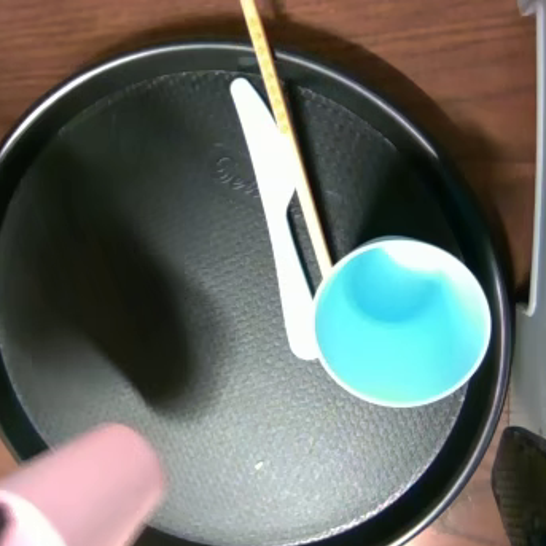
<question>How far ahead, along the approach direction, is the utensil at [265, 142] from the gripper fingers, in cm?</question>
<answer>23.5 centimeters</answer>
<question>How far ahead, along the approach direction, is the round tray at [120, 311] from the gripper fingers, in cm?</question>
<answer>24.5 centimeters</answer>
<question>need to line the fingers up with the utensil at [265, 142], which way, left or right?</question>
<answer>right</answer>
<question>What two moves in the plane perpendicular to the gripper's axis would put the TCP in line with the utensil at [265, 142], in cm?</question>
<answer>1.8 centimeters right, 2.1 centimeters up</answer>
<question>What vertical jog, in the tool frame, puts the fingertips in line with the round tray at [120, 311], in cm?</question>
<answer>9.4 centimeters down</answer>
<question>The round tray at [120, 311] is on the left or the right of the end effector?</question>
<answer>left</answer>
